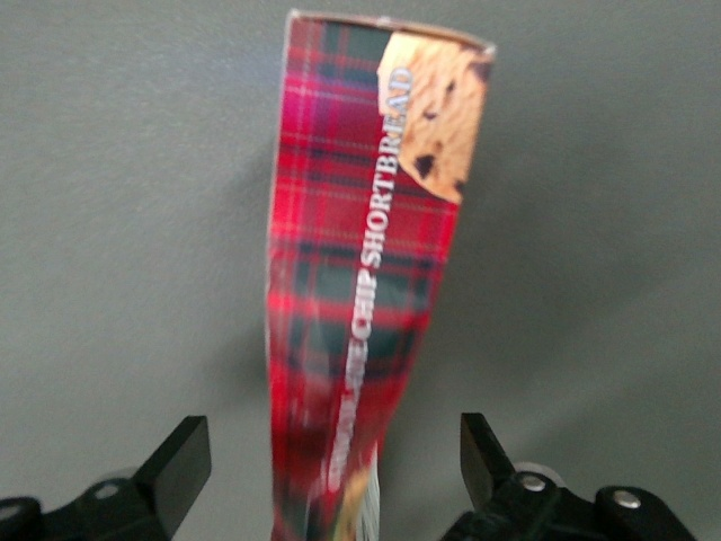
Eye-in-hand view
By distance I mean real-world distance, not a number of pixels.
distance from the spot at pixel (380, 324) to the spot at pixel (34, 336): 15 centimetres
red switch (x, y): Can't see any red switch
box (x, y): (361, 281)
